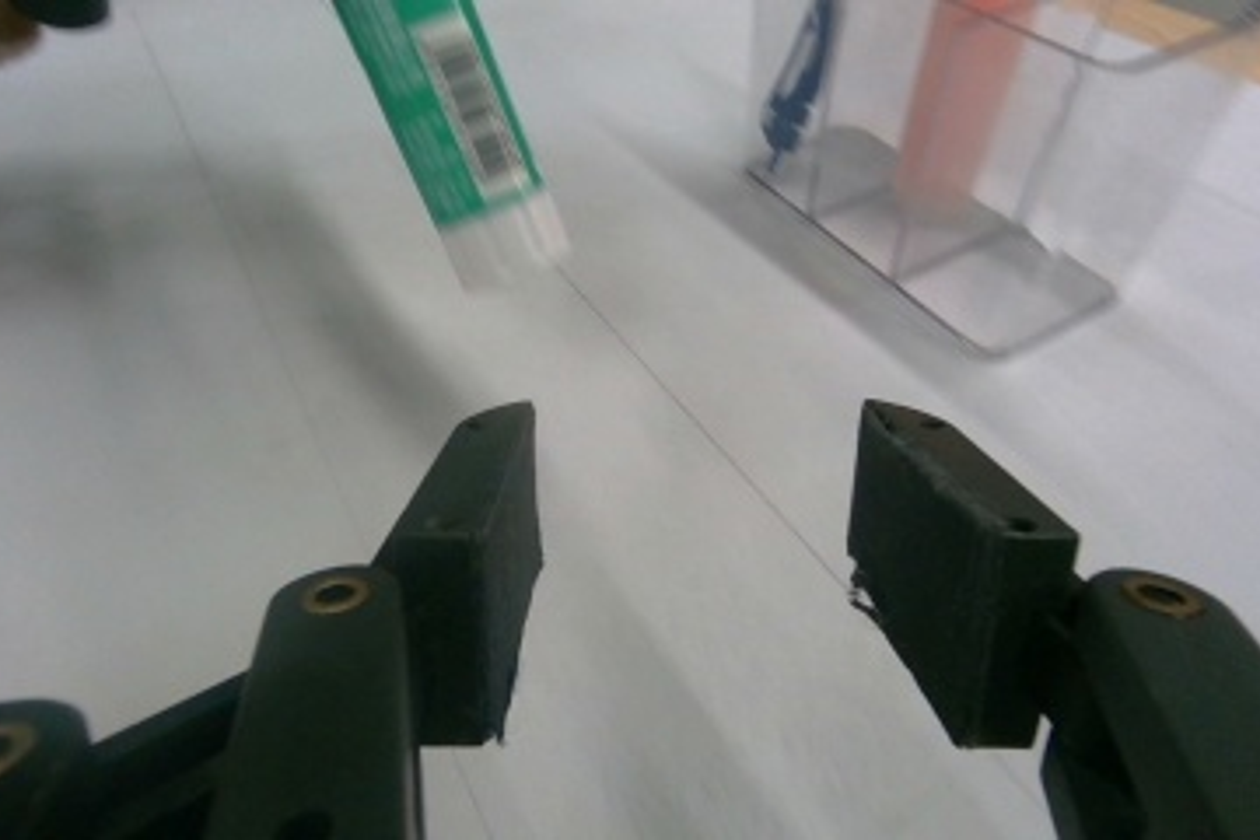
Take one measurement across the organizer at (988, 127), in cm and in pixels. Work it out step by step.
True size ≈ 13.4 cm
Edges: (754, 176), (1188, 176)
Size in pixels = 1188 − 754 = 434 px
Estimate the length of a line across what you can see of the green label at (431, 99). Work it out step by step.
True size ≈ 2.5 cm
Edges: (385, 118), (499, 72)
Size in pixels = √((499 − 385)² + (118 − 72)²) = 123 px
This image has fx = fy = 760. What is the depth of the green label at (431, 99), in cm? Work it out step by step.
Depth = focal length × true size / size in pixels = 760 × 2.5 / 123 = 15.4 cm
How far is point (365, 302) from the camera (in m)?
0.25
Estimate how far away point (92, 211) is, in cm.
29.6
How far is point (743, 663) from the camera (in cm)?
16.6
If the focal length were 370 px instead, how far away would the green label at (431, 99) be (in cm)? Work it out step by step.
Depth = focal length × true size / size in pixels = 370 × 2.5 / 123 = 7.5 cm
